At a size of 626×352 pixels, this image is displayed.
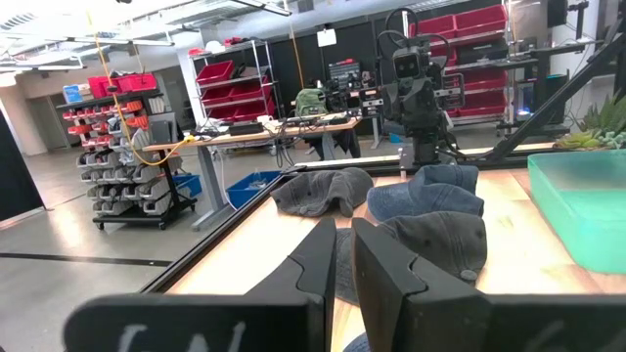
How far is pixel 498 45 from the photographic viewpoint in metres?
3.80

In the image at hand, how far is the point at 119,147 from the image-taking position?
2873 mm

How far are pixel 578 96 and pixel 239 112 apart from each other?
4687 millimetres

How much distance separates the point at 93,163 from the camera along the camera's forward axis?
307.4 cm

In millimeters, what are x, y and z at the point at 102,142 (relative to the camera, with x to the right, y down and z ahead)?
(-2023, -349, 2974)

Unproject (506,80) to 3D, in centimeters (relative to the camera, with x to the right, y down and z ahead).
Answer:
(227.7, -117.7, 375.0)

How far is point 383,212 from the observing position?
513 millimetres

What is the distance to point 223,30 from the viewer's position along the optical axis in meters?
5.24

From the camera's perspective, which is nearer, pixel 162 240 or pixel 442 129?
pixel 442 129

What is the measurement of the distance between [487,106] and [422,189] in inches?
165.80

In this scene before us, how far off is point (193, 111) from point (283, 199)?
5338 millimetres

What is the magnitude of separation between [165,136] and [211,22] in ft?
10.92

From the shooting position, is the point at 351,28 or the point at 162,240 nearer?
the point at 162,240

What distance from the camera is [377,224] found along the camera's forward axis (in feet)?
1.79

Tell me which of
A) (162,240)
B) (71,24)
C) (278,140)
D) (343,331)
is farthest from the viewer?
(71,24)

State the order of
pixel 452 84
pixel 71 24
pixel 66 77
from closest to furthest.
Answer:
pixel 452 84 → pixel 71 24 → pixel 66 77

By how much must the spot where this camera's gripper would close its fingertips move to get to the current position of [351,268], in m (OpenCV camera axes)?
(0.036, 0.094, 0.292)

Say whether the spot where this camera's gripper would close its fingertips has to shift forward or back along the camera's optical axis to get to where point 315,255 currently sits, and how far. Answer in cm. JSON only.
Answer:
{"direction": "back", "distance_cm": 3.4}

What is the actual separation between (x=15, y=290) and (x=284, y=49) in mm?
4267

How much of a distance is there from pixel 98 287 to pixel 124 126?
134.6 cm

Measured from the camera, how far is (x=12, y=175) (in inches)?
149.47

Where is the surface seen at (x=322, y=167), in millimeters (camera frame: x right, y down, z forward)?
(19, -32, 901)

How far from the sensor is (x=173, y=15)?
16.258ft

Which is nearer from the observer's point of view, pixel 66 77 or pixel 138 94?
pixel 138 94

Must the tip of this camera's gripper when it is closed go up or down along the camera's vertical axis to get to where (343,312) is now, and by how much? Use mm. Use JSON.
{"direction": "down", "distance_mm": 133}

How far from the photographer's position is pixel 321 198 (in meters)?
0.66

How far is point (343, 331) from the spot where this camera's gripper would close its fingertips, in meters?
0.27
